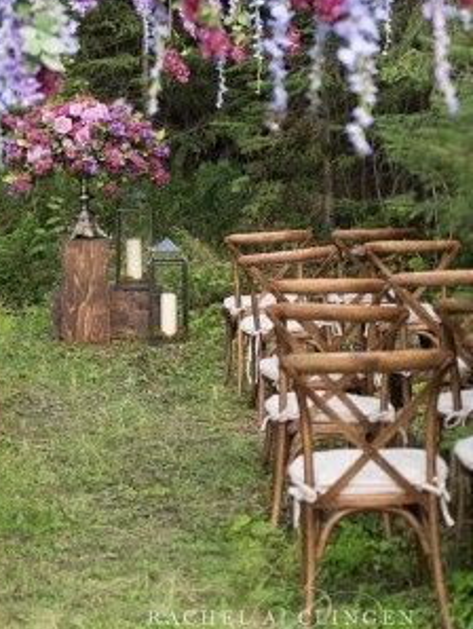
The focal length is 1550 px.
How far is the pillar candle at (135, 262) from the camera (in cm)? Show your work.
Edge pixels: (134, 237), (134, 281)
Real span: about 24.4 cm
Apparent span = 281 - 237 = 44 px
Distance from the camera = focal length * real span / apparent span = 1550 * 24.4 / 44 = 859.5 cm
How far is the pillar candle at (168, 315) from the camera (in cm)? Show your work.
Edge pixels: (168, 292), (168, 338)
Real span: about 25.0 cm
Apparent span = 338 - 292 = 46 px
Distance from the camera = focal length * real span / apparent span = 1550 * 25.0 / 46 = 842.4 cm
